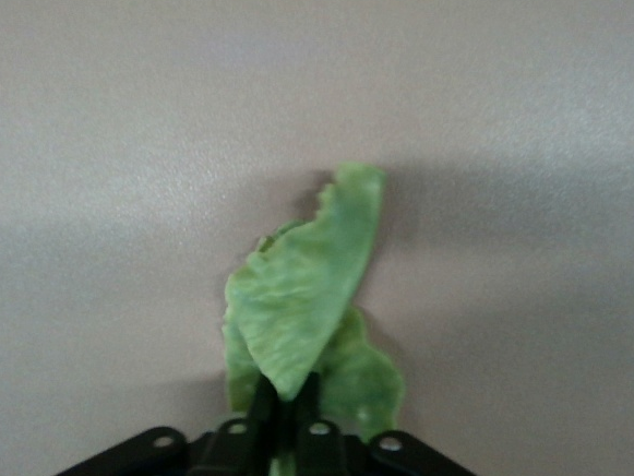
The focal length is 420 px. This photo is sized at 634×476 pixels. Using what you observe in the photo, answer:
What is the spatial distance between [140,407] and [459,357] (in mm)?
122

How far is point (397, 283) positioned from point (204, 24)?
0.112 meters

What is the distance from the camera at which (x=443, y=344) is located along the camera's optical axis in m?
0.154

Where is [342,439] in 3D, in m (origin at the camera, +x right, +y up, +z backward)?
(0.007, -0.055, -0.113)

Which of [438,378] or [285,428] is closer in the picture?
[285,428]

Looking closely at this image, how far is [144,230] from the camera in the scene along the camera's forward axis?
0.497 feet

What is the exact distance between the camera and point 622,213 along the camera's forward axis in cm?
14.9

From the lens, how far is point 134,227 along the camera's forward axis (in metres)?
0.151

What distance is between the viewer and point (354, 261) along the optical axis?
5.53 inches

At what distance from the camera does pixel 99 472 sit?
3.77 inches

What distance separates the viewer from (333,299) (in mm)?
139

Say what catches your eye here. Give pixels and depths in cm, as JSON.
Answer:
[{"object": "lettuce", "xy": [307, 294], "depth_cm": 13.9}]

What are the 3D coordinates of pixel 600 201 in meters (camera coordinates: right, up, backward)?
(0.100, 0.013, -0.149)

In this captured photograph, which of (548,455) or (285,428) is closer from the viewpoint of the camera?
(285,428)

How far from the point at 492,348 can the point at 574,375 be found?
33 millimetres

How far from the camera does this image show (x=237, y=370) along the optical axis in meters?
0.150

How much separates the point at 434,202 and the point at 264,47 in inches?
3.12
